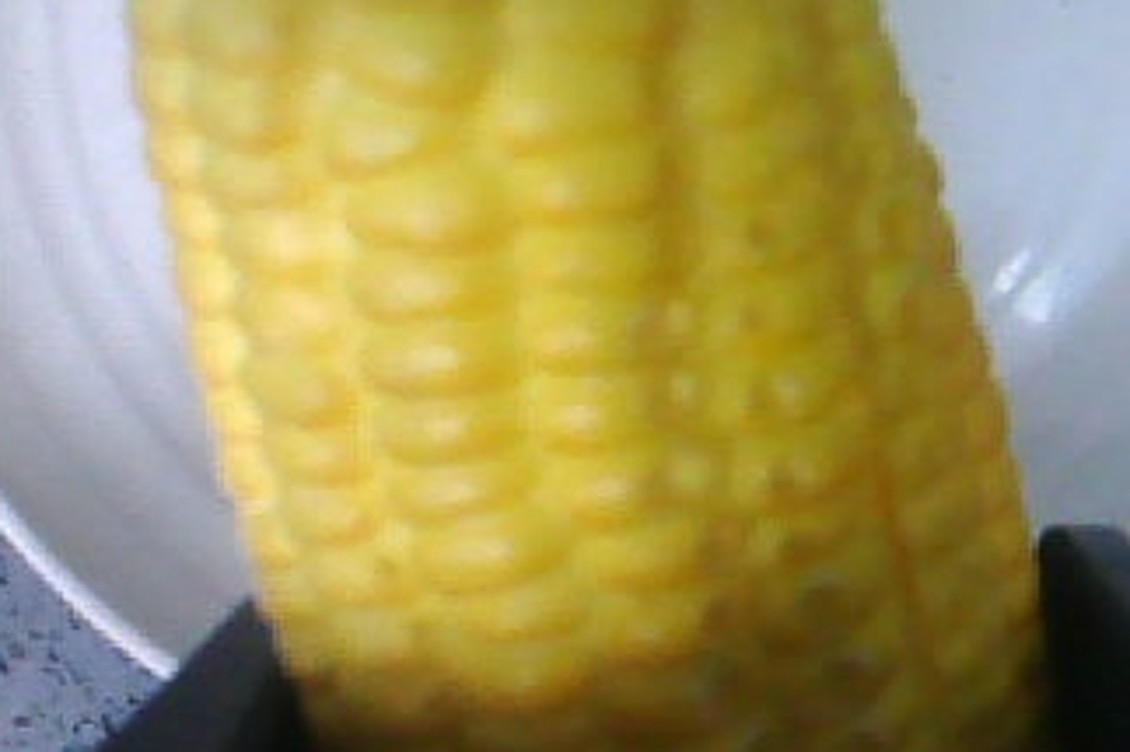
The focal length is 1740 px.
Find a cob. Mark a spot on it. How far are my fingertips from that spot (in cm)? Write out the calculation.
Where the fingertips would meet: at (697, 656), depth ≈ 12.0 cm
Cob: at (585, 330), depth ≈ 8.5 cm
Forward = object depth - fingertip depth = 8.5 - 12.0 = -3.5 cm
Right of the fingertips ≈ -0.5 cm
Down from the fingertips ≈ -2.5 cm
Straight-line distance = sqrt(forward^2 + right^2 + down^2) = sqrt((-3.5)^2 + (-0.5)^2 + (-2.5)^2) = 4.3 cm
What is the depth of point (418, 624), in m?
0.09
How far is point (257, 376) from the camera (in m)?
0.09
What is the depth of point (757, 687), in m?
0.09
